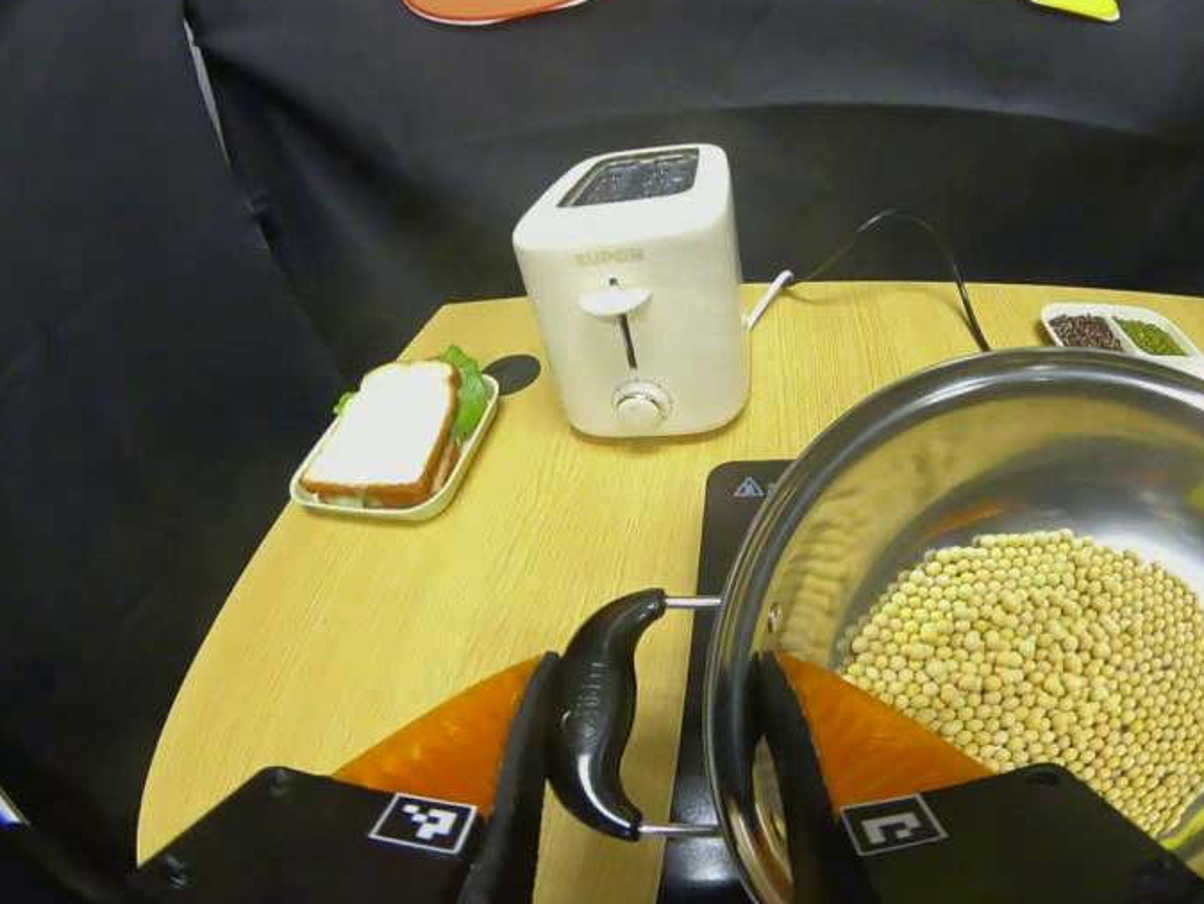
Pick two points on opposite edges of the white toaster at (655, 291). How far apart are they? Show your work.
Real size ~ 11.3 cm
Endpoints: (533, 306), (740, 282)
Apparent size = sqrt((740 - 533)**2 + (306 - 282)**2) = 208 px
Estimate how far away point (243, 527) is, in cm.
53.0
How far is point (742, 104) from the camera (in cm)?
46.5
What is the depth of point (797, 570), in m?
0.162
